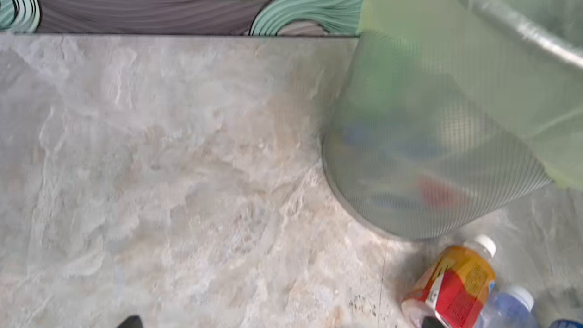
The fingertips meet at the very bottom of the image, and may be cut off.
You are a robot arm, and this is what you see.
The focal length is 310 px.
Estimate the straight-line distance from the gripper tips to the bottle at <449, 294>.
29 cm.

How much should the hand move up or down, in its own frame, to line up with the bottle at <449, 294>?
18 cm down.

